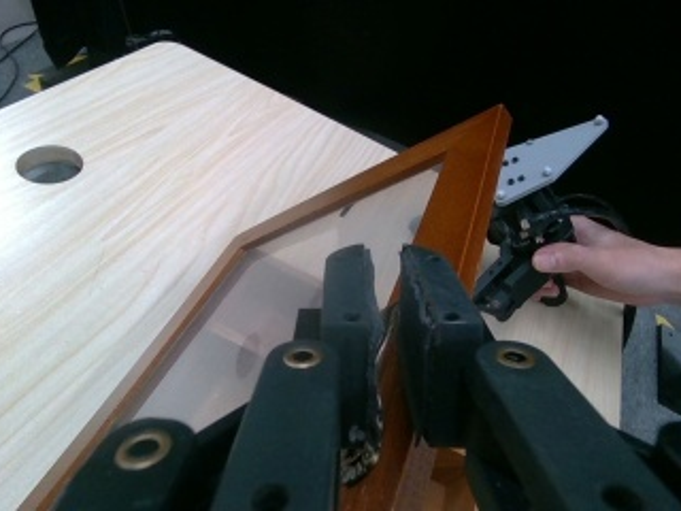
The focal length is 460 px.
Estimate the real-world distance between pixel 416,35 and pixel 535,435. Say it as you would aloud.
seventy-six centimetres
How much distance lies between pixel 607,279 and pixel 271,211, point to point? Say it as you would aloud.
twenty-eight centimetres
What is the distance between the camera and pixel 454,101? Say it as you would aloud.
seventy-four centimetres
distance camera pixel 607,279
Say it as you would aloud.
thirty-five centimetres
